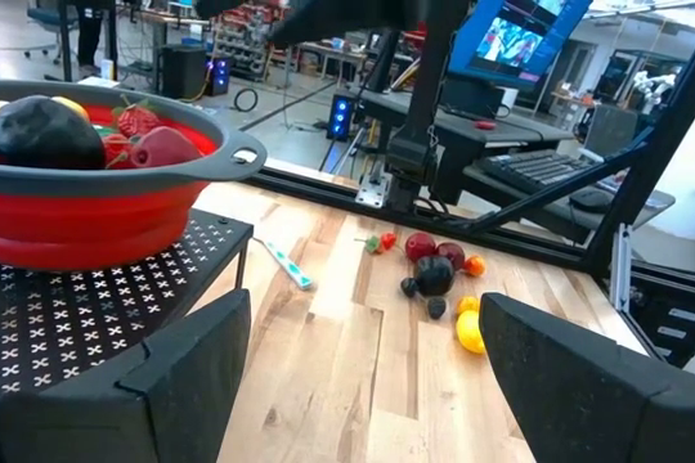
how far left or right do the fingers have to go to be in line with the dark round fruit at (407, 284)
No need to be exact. Probably 3 in to the right.
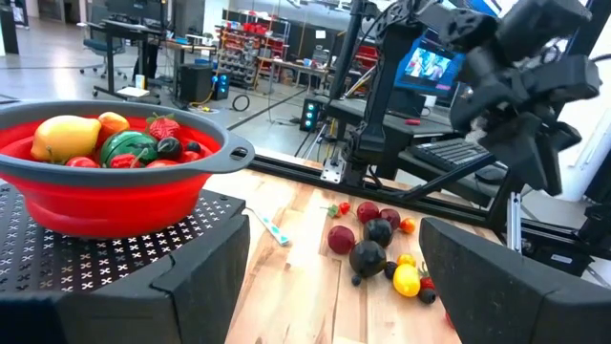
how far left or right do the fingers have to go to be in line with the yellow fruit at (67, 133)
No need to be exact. Probably 9 in to the left.
